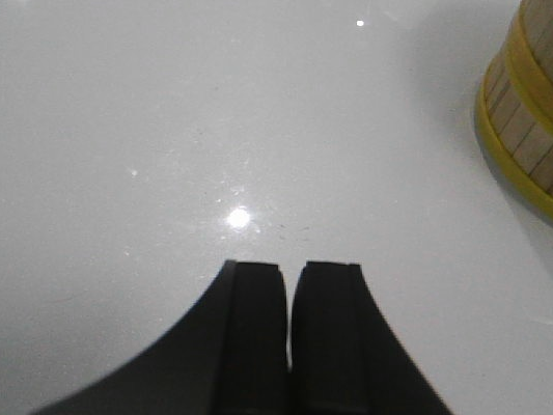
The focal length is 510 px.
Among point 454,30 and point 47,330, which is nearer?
point 47,330

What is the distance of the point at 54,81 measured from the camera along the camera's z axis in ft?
1.222

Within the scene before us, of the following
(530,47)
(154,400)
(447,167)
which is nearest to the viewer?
(154,400)

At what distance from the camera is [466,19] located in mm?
455

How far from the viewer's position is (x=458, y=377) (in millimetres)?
278

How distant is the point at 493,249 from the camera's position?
0.324m

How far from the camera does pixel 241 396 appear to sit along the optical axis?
7.6cm

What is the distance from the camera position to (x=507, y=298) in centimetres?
30.6

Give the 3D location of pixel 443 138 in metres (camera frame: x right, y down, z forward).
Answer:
(0.124, -0.051, 0.373)

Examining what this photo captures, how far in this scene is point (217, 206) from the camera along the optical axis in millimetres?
324

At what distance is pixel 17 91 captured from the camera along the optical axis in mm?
364

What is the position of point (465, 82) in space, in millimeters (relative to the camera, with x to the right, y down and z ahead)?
(154, -102, 408)

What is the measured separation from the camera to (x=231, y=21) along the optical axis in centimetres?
42.8

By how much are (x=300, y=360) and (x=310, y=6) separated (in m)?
0.418

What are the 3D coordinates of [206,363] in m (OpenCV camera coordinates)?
(-0.010, 0.023, 0.078)

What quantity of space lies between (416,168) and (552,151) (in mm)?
85

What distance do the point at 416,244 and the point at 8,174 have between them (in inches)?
10.24

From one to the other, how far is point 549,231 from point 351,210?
13.2 centimetres

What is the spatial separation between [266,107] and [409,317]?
7.12 inches

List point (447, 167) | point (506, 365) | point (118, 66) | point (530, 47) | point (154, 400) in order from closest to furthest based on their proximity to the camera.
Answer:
point (154, 400) < point (506, 365) < point (530, 47) < point (447, 167) < point (118, 66)

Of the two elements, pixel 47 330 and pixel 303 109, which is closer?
pixel 47 330

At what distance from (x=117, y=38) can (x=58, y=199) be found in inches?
6.07
